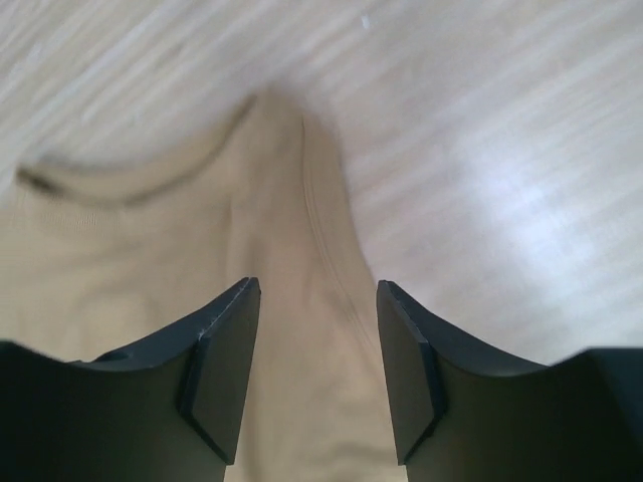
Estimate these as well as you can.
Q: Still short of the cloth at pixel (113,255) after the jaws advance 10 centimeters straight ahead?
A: Nope
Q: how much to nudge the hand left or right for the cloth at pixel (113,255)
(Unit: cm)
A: Left by 14.6 centimeters
